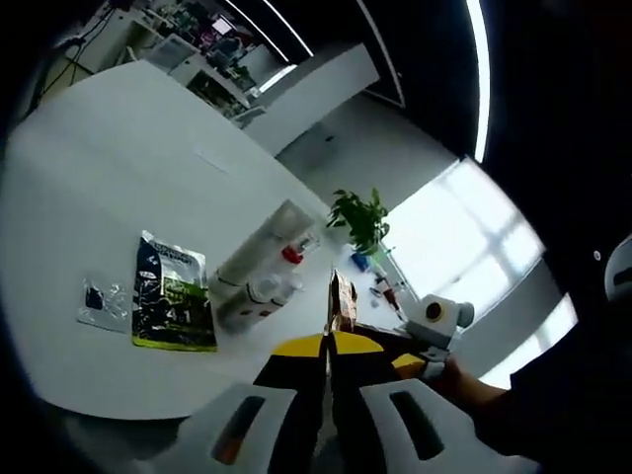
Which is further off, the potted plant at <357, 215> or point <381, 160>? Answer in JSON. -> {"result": "point <381, 160>"}
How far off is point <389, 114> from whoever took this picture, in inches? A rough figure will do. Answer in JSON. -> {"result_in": 120}
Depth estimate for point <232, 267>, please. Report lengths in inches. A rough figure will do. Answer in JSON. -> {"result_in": 10}
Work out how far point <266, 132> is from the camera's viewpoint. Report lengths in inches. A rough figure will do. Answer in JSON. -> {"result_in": 107}
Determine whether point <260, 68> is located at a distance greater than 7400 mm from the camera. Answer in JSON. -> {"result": false}
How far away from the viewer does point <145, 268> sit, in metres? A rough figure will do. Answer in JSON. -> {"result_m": 0.19}
